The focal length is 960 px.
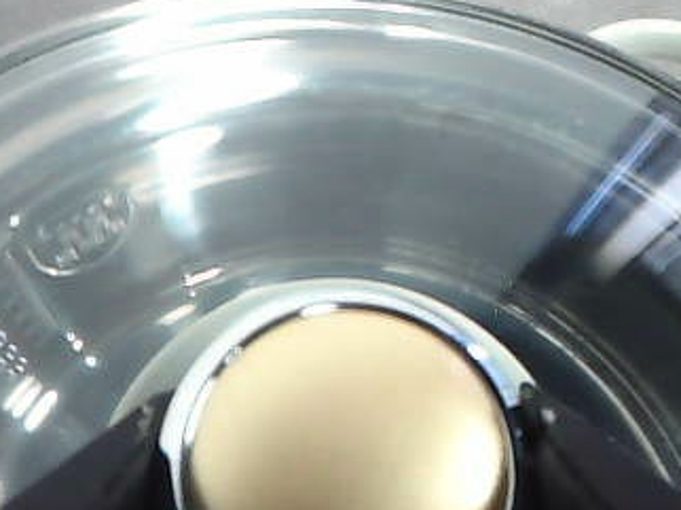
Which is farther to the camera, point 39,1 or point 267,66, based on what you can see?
point 39,1

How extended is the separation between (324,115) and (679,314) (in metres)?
0.082

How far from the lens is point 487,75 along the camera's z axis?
0.192 metres

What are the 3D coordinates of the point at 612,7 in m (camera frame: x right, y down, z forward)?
(0.112, -0.102, 0.393)

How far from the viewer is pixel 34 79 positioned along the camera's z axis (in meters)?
0.184

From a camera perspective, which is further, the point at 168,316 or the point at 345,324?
the point at 168,316

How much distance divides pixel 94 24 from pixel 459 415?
0.117 meters

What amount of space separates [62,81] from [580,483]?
0.129 m

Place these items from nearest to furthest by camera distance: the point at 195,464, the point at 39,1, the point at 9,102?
the point at 195,464 → the point at 9,102 → the point at 39,1

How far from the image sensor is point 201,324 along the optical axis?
0.131 m

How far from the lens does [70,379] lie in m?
0.199

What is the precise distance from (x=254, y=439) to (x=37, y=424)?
106mm

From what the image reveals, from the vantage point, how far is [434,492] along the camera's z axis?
10.5 centimetres

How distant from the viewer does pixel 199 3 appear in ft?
0.614

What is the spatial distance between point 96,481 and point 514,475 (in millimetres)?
48

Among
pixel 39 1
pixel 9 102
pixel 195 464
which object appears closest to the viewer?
pixel 195 464

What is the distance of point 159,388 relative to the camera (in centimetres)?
13.1

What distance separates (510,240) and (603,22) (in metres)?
0.223

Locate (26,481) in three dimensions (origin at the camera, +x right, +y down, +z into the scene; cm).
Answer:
(-6.3, 4.6, 19.6)

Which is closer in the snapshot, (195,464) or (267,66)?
(195,464)

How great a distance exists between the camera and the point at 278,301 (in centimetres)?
11.5

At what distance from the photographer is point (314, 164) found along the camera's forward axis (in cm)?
19.8

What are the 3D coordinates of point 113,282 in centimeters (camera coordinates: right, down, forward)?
(-4.7, 0.6, 19.7)
